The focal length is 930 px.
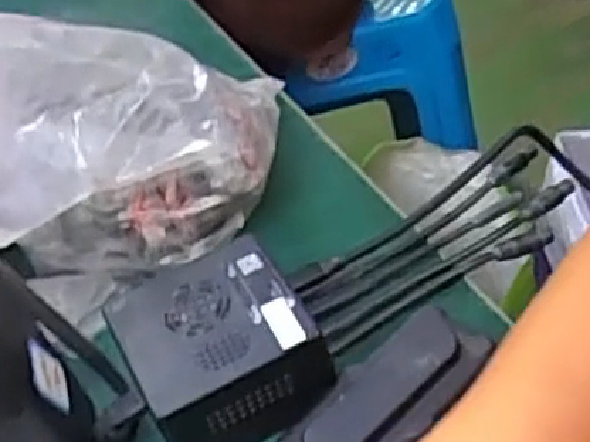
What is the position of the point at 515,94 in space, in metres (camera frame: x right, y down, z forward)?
(0.355, -0.203, 1.492)

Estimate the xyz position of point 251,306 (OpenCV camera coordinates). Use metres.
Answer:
(-0.018, 0.037, 0.396)

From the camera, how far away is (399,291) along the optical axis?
444 mm

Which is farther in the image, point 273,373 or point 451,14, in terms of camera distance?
point 451,14

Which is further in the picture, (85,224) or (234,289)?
(85,224)

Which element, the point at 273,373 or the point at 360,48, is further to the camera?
the point at 360,48

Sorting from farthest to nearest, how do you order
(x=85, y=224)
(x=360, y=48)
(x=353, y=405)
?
1. (x=360, y=48)
2. (x=85, y=224)
3. (x=353, y=405)

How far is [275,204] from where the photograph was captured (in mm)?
508

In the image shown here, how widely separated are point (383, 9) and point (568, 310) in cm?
72.4

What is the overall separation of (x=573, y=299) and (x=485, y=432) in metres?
0.061

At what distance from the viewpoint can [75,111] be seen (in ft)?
1.368

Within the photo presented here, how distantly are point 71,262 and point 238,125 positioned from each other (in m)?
0.109

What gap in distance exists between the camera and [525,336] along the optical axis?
32.6 cm

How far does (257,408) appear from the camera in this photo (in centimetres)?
39.1

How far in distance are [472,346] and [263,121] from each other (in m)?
0.184

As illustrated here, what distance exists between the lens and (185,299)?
0.410 meters

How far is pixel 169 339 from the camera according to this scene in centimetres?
39.9

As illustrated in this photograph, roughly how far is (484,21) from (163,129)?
119.8 centimetres

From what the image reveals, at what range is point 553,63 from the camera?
151.9 cm

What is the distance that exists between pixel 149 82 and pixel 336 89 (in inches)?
24.86

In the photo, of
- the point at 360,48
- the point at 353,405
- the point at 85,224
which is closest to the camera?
the point at 353,405

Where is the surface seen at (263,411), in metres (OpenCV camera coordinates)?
(-0.014, 0.082, 0.394)

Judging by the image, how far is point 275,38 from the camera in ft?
3.092
